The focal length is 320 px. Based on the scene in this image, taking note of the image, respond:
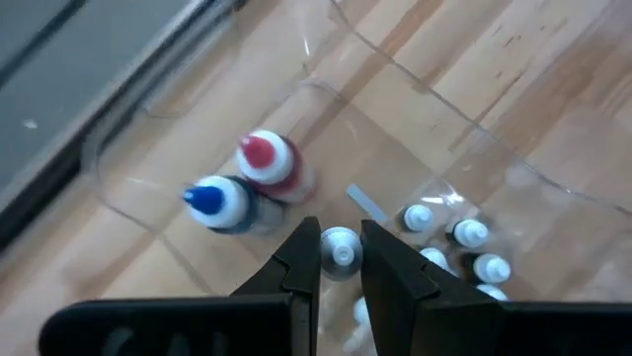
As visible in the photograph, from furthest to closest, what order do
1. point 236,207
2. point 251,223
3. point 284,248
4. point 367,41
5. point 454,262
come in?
point 367,41 → point 454,262 → point 251,223 → point 236,207 → point 284,248

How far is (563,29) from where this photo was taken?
25.8cm

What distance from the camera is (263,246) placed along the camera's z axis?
25.9 centimetres

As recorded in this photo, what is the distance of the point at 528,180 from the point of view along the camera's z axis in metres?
0.24

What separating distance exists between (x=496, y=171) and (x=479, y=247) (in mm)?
60

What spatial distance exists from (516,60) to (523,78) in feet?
0.05

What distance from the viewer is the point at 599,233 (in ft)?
0.76

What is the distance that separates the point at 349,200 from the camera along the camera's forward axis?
0.26m

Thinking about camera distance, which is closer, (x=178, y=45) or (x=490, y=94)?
(x=490, y=94)

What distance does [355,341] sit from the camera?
239 millimetres

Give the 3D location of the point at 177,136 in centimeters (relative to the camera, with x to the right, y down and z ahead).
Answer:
(-12.5, -3.9, 28.3)

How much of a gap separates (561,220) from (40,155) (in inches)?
17.22

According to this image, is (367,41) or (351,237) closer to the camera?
(351,237)

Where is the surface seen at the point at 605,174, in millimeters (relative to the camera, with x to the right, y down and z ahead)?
(215, -4, 237)

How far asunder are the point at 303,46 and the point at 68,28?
9.46 inches

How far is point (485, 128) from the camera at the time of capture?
25.3cm

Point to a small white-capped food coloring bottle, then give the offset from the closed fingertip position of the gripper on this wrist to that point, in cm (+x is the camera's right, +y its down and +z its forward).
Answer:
(341, 248), offset (-0.3, 0.1, -1.4)

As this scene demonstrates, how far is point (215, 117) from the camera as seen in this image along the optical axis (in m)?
0.28
